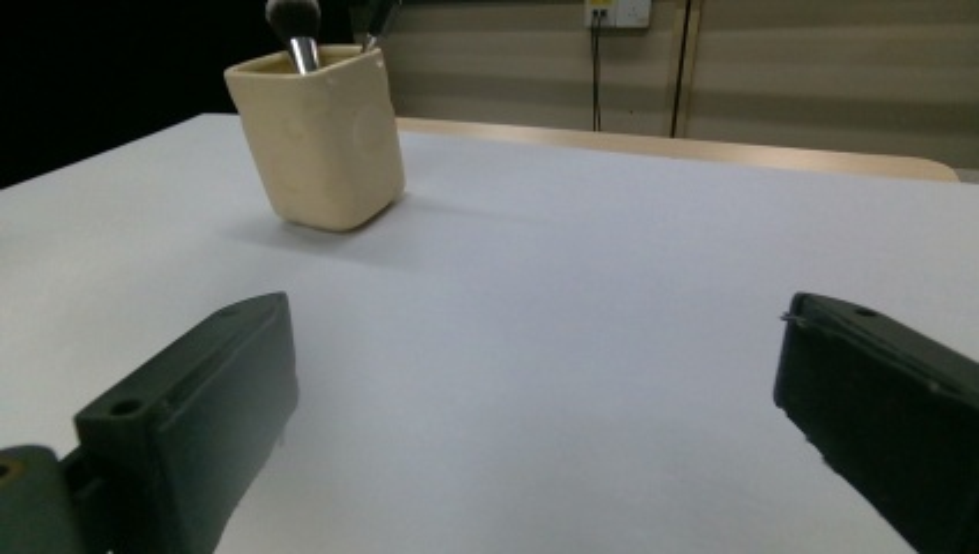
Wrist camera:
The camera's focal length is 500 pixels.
For someone standing in front of the camera and facing it, is the cream square cup to their right or left?
Right
Gust hitting the cream square cup on its centre-facing side: would it move left or right in the photo?
Left
